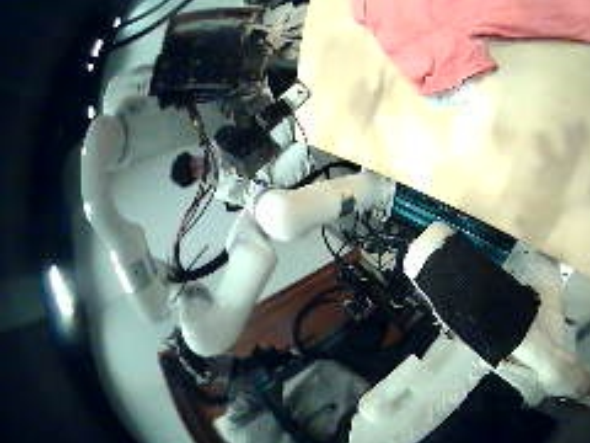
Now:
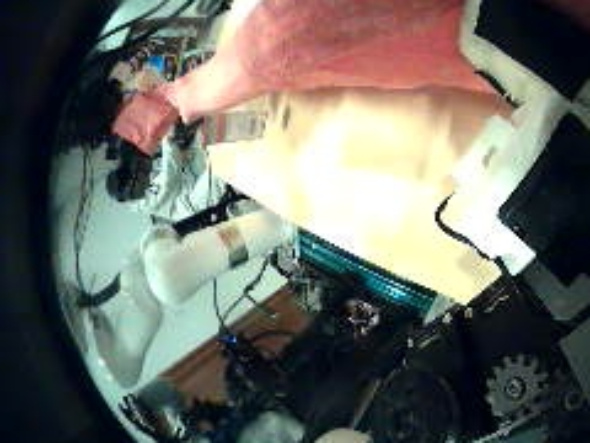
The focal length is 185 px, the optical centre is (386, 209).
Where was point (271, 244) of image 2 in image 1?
[369, 201]
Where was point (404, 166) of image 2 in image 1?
[505, 134]
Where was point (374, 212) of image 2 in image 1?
[478, 169]
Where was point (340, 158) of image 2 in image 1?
[453, 127]
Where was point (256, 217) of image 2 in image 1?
[363, 175]
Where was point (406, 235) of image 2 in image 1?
[502, 186]
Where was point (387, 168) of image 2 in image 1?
[492, 135]
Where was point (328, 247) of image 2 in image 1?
[422, 203]
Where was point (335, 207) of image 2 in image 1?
[444, 165]
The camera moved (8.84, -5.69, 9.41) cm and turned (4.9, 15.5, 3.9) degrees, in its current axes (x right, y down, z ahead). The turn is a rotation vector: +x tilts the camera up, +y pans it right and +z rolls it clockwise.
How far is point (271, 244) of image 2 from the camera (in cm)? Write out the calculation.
In image 1: (369, 201)
Lens distortion: too large to triangulate
Depth ≈ 36.4 cm
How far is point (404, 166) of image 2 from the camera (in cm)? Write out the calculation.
In image 1: (505, 134)
Lens distortion: too large to triangulate
Depth ≈ 21.8 cm
